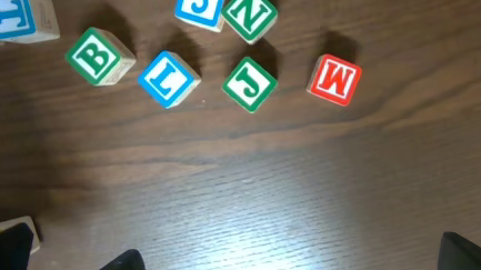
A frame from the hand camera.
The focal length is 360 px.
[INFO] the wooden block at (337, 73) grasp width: 1.3 in
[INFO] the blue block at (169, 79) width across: 1.3 in
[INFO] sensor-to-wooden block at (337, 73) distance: 10.2 in
